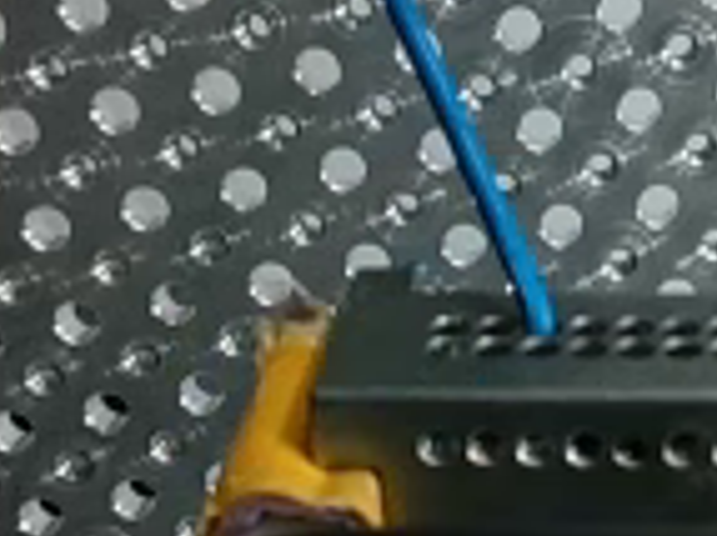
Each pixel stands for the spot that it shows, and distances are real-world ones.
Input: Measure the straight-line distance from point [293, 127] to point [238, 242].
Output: 1.1 in.
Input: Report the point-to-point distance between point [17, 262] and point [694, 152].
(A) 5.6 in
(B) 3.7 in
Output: (A)
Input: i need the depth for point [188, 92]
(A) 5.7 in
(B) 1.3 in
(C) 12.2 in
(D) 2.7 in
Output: (C)
